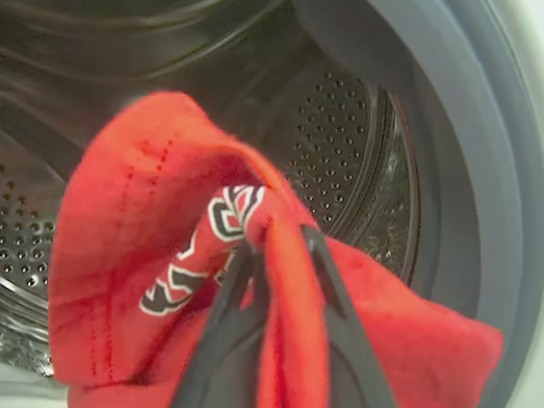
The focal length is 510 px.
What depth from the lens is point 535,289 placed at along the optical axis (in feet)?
0.609

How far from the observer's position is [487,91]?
14.9 cm

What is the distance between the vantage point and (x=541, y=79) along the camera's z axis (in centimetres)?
15.3

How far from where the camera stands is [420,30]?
13.9cm

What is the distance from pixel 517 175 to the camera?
16.4cm

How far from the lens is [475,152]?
0.520 feet

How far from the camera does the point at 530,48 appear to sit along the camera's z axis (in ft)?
0.486
